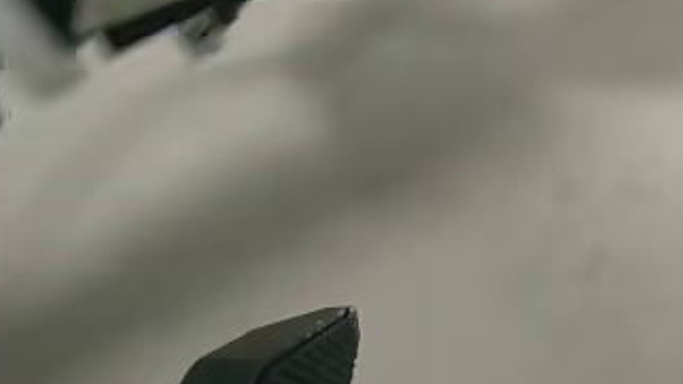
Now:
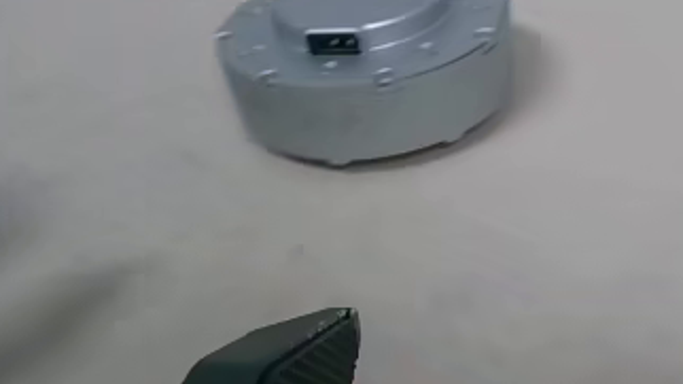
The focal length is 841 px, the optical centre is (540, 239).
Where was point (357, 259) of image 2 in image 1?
[627, 201]
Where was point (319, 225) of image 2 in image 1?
[587, 160]
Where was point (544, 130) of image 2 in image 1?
out of view
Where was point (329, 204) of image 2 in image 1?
[598, 136]
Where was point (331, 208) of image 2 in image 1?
[600, 141]
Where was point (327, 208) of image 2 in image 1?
[595, 141]
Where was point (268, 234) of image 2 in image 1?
[537, 168]
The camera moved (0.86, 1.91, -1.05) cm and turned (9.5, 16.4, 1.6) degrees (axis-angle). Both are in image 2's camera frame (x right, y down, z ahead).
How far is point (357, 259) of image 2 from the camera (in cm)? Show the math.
In image 1: (627, 201)
Lens distortion: small
Without the rotation = (627, 201) rotated by (-9.5, -16.4, -1.6) degrees = (384, 343)
Parallax in y = 343 - 259 = 84 px
Pixels from centre = 343 - 239 = 104 px
Depth = (focal length * move down - pixels from centre * move ahead) / parallax = (841 * 1.91 - 104 * (-1.05)) / 84 = (1606.31 - (-109.2)) / 84 = 1715.51 / 84 = 20.4 cm
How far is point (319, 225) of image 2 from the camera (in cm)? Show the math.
In image 1: (587, 160)
Lens distortion: small
Without the rotation = (587, 160) rotated by (-9.5, -16.4, -1.6) degrees = (342, 303)
Parallax in y = 303 - 225 = 78 px
Pixels from centre = 303 - 239 = 64 px
Depth = (focal length * move down - pixels from centre * move ahead) / parallax = (841 * 1.91 - 64 * (-1.05)) / 78 = (1606.31 - (-67.2)) / 78 = 1673.51 / 78 = 21.5 cm
